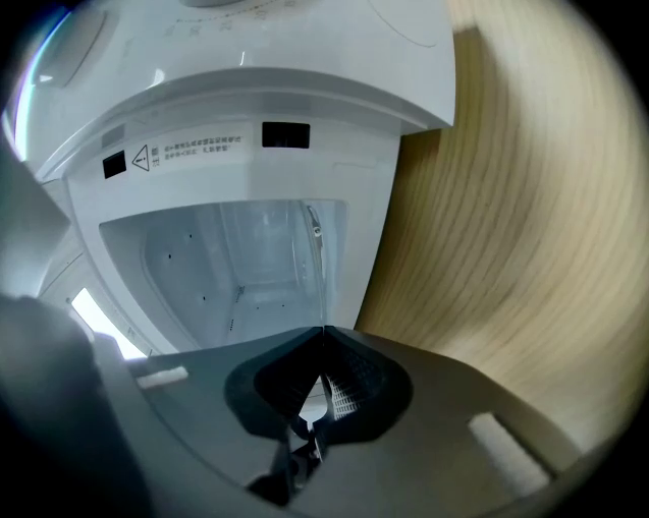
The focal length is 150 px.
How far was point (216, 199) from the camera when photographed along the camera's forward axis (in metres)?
0.063

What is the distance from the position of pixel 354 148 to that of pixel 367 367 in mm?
110

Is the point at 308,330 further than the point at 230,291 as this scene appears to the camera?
No

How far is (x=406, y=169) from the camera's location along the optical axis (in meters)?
0.088

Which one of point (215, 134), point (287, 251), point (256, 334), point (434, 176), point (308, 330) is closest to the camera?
point (215, 134)

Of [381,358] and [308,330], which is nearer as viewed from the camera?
[381,358]

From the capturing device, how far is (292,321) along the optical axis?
34.8 centimetres

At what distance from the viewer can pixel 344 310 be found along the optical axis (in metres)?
0.131

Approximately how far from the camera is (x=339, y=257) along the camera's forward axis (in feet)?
0.327

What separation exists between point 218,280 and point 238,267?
75mm

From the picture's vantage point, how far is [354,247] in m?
0.097

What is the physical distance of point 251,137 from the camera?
0.172 feet

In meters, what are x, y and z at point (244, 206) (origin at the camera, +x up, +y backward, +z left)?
(0.113, -0.298, 0.172)

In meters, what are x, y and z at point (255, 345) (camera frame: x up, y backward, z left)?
(-0.046, -0.071, 0.036)

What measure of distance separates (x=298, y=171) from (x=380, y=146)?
0.045 m

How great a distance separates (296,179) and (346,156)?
27mm

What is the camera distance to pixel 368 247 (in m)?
0.099
